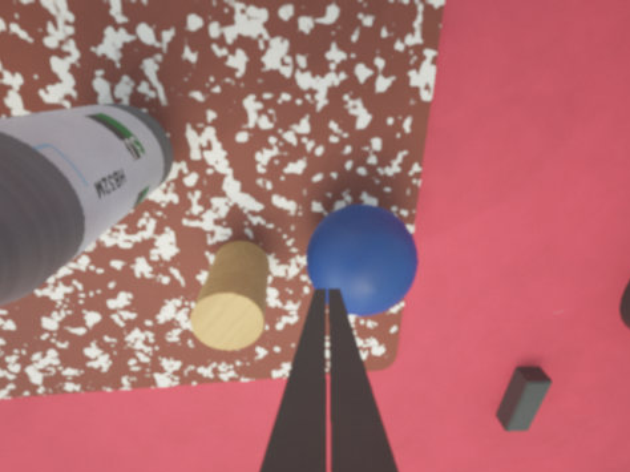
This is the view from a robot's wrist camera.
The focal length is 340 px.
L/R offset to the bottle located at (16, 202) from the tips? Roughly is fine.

From here, 7 cm to the left.

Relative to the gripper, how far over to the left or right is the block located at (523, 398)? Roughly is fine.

Roughly 15 cm to the right.

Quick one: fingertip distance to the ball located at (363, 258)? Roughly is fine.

roughly 3 cm

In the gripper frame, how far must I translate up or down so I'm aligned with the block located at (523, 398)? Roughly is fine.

I'd say 14 cm down.

